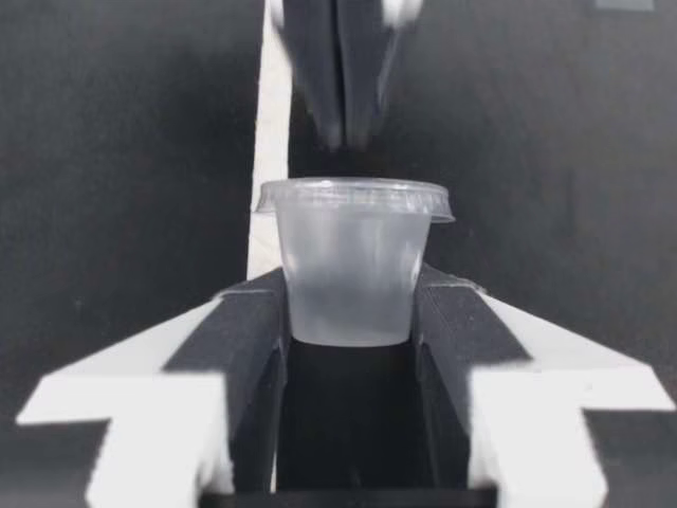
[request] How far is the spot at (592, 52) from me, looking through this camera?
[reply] 194 mm from the camera.
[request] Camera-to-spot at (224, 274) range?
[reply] 167 mm or so.
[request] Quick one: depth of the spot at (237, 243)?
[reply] 170 mm, roughly.
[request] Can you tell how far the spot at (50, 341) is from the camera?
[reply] Estimated at 160 mm.
